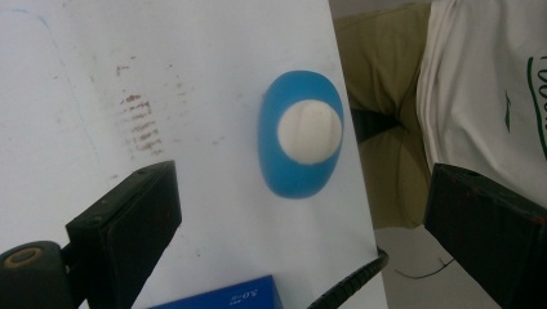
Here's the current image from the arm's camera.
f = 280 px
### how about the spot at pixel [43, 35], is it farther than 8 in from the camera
yes

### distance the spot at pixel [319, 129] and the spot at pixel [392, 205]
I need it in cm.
42.3 cm

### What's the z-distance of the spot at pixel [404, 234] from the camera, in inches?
42.3 in

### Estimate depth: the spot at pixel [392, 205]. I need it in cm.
49.8 cm

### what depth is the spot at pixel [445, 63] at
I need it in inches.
16.1 in

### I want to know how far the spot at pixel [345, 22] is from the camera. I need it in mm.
455 mm

